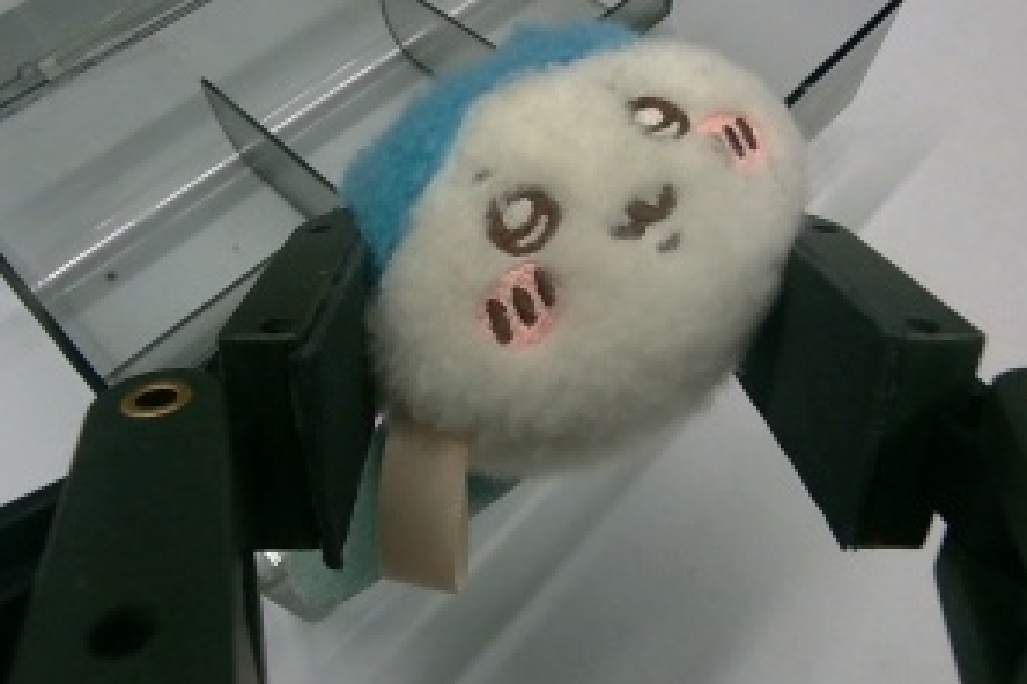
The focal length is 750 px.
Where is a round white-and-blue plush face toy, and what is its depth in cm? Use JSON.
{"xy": [577, 189], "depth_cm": 7.6}
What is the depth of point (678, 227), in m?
0.076
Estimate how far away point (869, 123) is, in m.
0.213
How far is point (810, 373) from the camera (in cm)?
8.4
